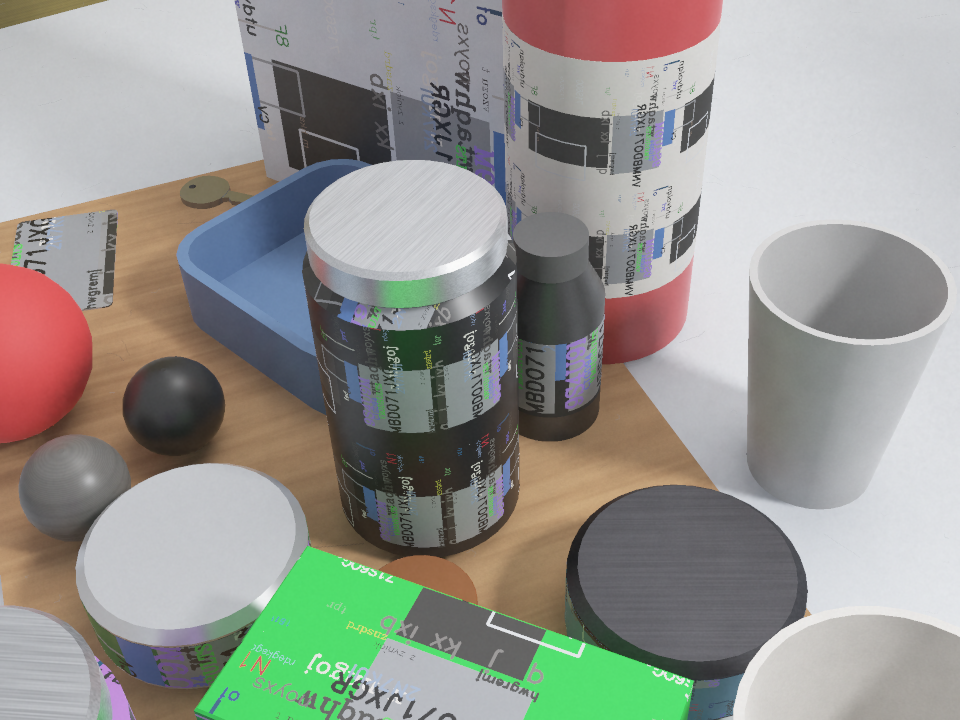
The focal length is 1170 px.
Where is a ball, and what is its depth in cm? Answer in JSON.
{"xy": [173, 406], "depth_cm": 48.2}
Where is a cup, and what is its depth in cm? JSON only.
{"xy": [827, 380], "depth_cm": 42.2}
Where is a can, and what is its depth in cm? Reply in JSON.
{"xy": [684, 586], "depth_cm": 40.9}
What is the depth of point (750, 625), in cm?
39.6
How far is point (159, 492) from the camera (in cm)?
44.9
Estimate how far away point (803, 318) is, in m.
0.482
